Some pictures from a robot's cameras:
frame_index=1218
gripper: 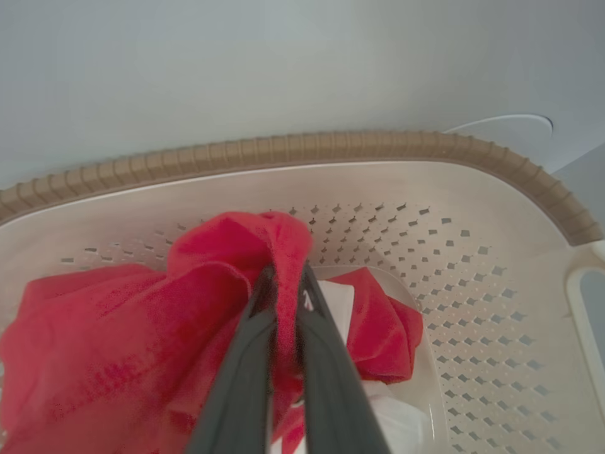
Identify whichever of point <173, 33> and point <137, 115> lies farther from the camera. Point <137, 115>.
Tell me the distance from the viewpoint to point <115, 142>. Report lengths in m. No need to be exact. 0.18 m.
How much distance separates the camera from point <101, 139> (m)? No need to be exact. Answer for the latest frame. 0.18 m.
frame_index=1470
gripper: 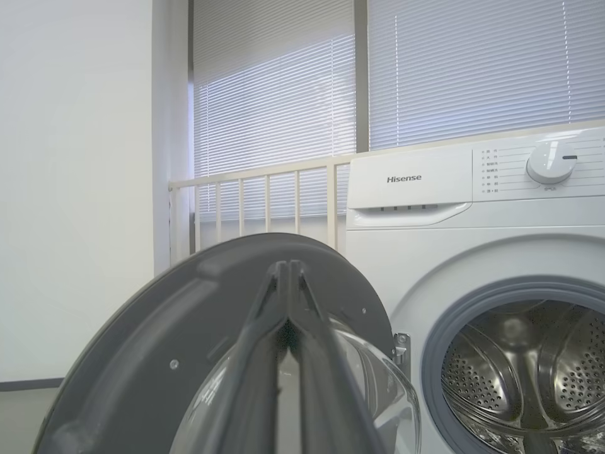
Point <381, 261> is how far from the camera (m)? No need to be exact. 0.52 m.
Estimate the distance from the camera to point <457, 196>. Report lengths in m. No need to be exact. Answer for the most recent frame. 0.47 m.
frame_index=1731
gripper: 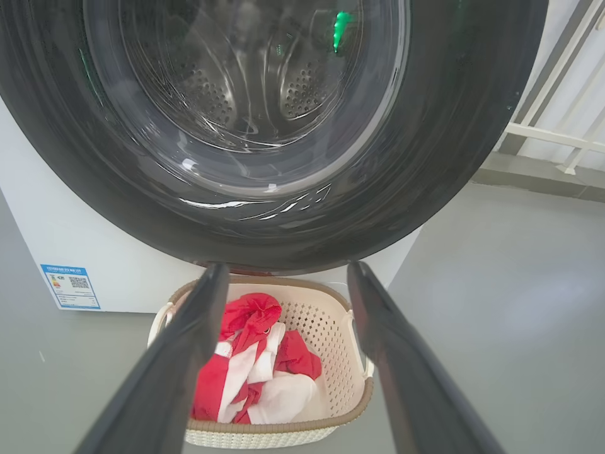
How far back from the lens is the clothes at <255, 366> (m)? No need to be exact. 0.44 m.
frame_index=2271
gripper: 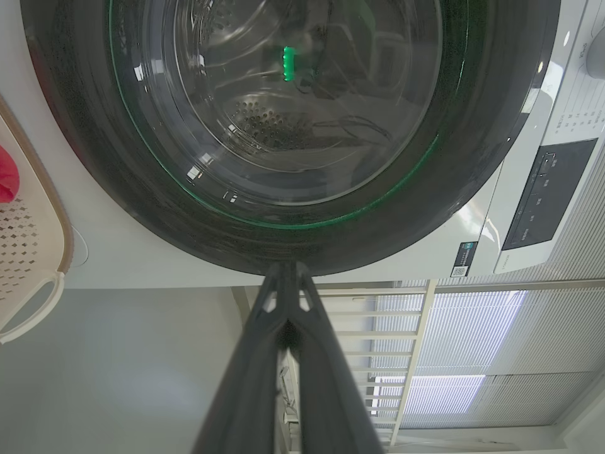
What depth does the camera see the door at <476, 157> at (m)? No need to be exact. 0.33 m.
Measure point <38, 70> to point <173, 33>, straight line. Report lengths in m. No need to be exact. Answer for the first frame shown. 0.06 m.
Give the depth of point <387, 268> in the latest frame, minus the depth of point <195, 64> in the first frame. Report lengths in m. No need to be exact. 0.33 m.
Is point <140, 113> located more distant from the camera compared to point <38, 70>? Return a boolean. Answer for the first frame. True
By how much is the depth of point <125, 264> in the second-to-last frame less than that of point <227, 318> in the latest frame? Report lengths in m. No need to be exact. 1.05 m.
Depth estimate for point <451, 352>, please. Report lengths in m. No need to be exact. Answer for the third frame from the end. 0.50 m.
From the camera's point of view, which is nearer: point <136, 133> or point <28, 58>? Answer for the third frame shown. Point <28, 58>.
